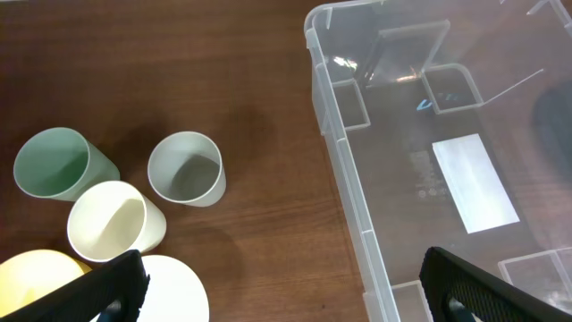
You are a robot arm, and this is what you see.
The gap between the jaw tips and the green cup is about 37.4 centimeters.
